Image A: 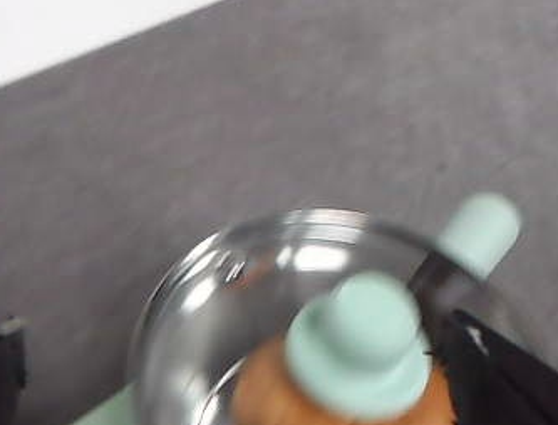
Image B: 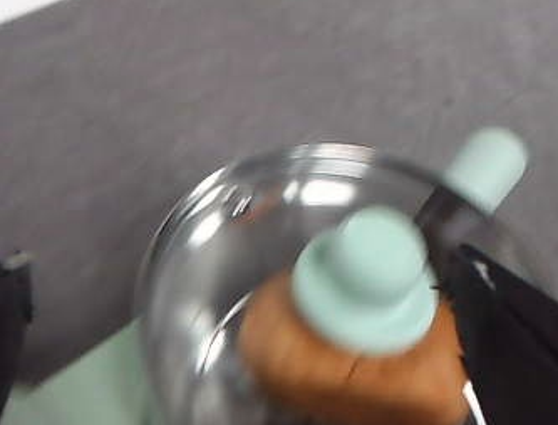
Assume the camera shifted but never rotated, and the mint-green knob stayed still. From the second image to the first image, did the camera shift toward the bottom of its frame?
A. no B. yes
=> A
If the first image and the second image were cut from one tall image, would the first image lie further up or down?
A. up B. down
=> A
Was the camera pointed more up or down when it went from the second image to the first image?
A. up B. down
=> A
